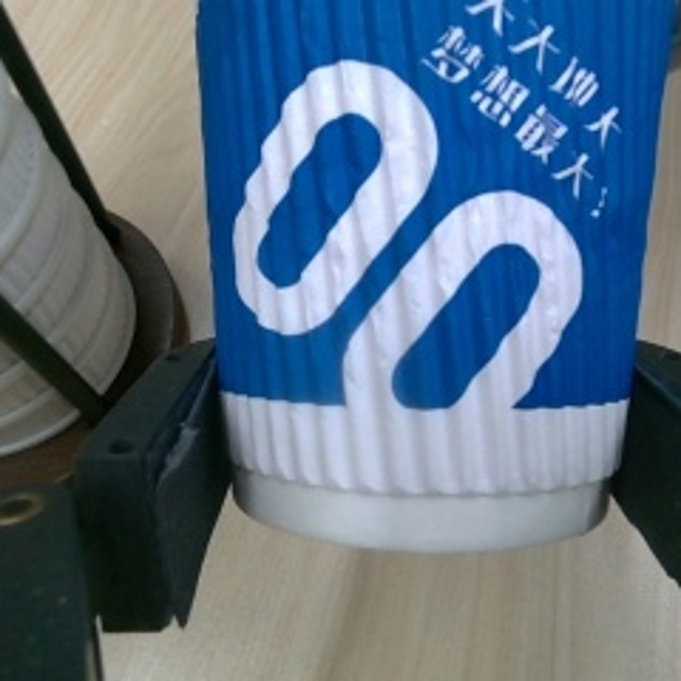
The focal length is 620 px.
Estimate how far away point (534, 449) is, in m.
0.065
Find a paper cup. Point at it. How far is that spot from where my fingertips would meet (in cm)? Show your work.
Where the fingertips would meet: at (411, 381), depth ~ 11.4 cm
Paper cup: at (429, 163), depth ~ 5.8 cm
Forward = object depth - fingertip depth = 5.8 - 11.4 = -5.6 cm
Right of the fingertips ~ -0.3 cm
Down from the fingertips ~ -2.4 cm
Distance = sqrt(forward**2 + right**2 + down**2) = sqrt((-5.6)**2 + (-0.3)**2 + (-2.4)**2) = 6.1 cm
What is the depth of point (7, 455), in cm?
16.7
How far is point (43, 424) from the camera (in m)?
0.163
